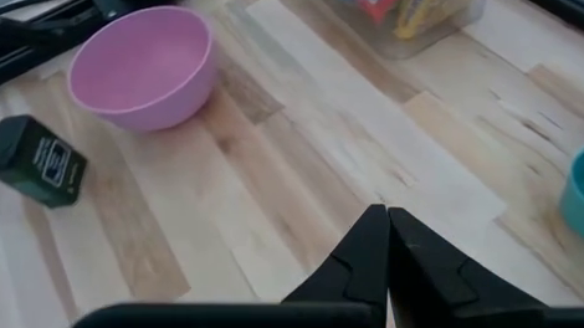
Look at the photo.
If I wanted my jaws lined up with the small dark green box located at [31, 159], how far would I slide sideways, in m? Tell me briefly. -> Around 0.301 meters to the left.
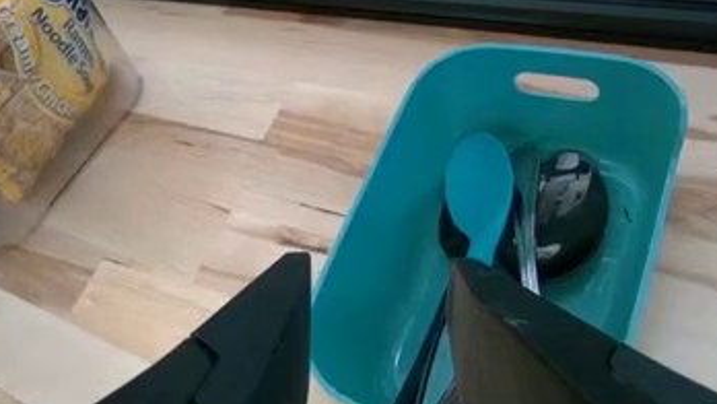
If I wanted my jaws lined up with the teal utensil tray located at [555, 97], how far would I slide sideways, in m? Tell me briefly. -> Around 0.087 meters to the right.
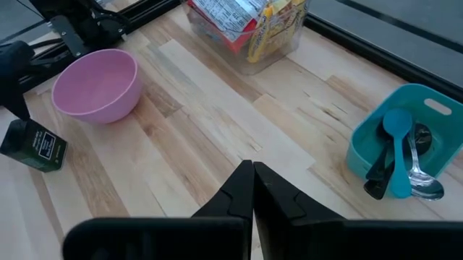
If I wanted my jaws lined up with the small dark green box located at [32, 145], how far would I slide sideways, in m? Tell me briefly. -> Around 0.314 meters to the left.
